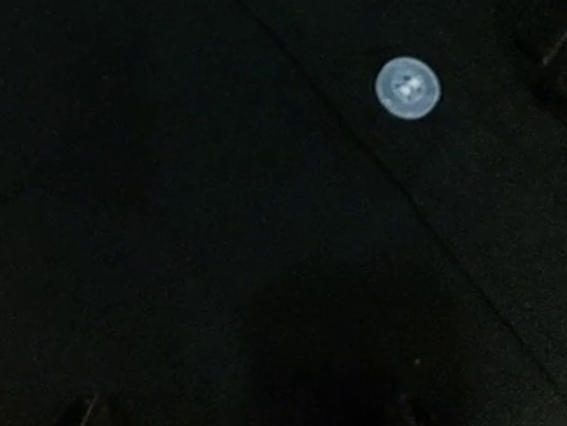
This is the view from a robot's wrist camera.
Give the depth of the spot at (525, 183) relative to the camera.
Its depth is about 124 millimeters.
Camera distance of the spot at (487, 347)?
Close to 115 millimeters.
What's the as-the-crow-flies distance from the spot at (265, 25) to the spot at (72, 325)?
I get 74 millimeters.
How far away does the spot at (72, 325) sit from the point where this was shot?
The camera is 112 millimeters from the spot at (72, 325).
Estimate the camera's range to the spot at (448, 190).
I'd estimate 122 millimeters.
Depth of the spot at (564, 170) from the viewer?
The spot at (564, 170) sits about 126 millimeters away.
